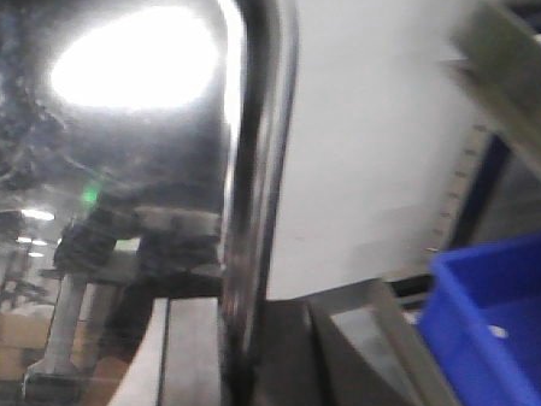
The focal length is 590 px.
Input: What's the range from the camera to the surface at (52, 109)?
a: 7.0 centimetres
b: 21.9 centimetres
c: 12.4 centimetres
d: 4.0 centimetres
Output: c
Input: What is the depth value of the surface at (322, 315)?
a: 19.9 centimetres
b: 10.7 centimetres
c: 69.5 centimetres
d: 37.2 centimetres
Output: b
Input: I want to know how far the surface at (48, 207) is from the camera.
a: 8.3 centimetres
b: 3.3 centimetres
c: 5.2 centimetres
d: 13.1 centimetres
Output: d
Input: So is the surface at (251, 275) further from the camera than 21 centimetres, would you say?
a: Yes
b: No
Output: b
